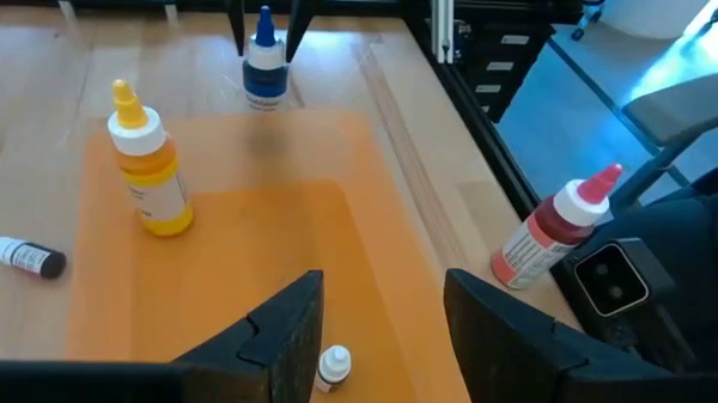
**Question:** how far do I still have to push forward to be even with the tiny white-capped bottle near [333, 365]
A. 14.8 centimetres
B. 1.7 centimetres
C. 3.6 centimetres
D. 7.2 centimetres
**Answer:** D

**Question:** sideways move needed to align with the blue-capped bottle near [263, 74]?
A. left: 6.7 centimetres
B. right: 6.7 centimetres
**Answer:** A

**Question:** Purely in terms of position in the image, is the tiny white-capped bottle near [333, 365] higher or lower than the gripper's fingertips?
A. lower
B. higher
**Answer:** A

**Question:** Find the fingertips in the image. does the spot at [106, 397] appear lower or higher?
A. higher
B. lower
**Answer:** B

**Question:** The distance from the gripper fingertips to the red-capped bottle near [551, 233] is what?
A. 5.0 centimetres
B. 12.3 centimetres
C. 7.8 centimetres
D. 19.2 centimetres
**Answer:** D

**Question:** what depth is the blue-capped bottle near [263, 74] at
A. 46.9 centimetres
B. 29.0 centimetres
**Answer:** B

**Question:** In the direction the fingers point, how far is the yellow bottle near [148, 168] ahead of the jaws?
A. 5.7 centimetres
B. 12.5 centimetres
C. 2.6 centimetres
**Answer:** B

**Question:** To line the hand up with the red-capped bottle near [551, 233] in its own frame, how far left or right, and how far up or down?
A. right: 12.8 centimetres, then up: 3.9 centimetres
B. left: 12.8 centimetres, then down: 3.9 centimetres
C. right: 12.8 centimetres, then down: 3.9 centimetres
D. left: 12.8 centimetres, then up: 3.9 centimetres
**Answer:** C

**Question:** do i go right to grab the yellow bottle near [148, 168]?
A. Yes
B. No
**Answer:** B

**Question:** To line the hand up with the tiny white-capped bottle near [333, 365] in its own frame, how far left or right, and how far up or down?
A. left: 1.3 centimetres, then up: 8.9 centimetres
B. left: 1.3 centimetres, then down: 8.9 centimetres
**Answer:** B

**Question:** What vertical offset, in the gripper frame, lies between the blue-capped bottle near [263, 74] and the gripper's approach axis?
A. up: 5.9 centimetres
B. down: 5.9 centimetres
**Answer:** A

